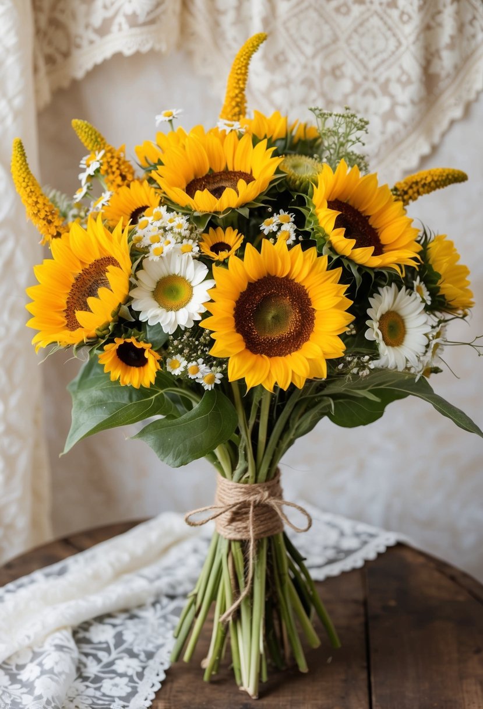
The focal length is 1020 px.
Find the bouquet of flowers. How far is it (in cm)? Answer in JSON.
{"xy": [245, 326], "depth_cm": 73.6}
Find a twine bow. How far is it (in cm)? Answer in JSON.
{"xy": [247, 519], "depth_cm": 85.4}
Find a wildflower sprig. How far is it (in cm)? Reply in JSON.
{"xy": [341, 137], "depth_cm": 85.3}
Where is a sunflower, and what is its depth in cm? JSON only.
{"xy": [278, 315], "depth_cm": 73.9}
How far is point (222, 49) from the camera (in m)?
1.139
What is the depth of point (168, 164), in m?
0.770
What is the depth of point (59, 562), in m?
1.072
